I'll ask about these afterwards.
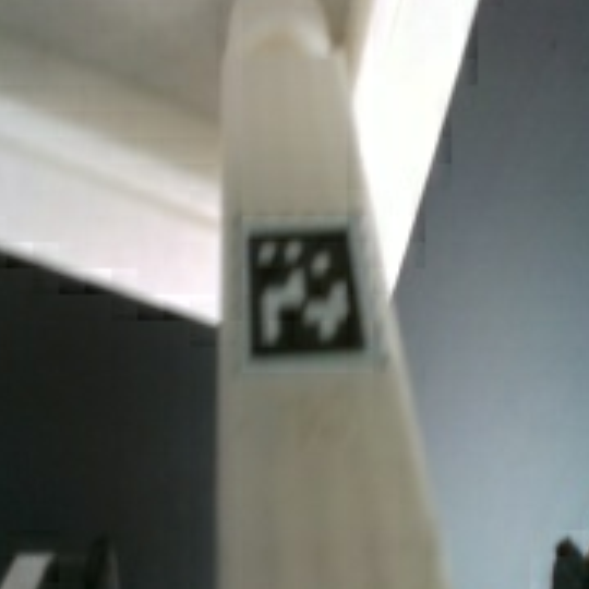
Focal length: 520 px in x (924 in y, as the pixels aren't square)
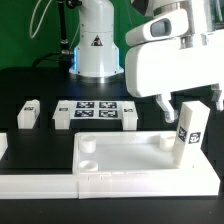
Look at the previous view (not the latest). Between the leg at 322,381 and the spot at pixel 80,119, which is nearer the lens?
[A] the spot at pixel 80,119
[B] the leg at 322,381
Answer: B
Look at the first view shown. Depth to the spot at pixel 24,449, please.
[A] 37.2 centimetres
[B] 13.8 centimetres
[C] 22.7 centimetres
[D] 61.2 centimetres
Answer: C
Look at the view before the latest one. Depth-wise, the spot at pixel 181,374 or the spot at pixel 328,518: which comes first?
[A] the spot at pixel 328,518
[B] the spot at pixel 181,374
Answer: A
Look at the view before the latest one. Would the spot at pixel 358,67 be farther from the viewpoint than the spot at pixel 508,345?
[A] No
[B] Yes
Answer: A
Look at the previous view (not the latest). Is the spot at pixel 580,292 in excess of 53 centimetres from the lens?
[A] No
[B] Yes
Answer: A
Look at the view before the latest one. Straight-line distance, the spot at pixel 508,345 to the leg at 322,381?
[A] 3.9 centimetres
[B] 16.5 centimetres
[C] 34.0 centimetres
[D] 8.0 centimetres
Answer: B
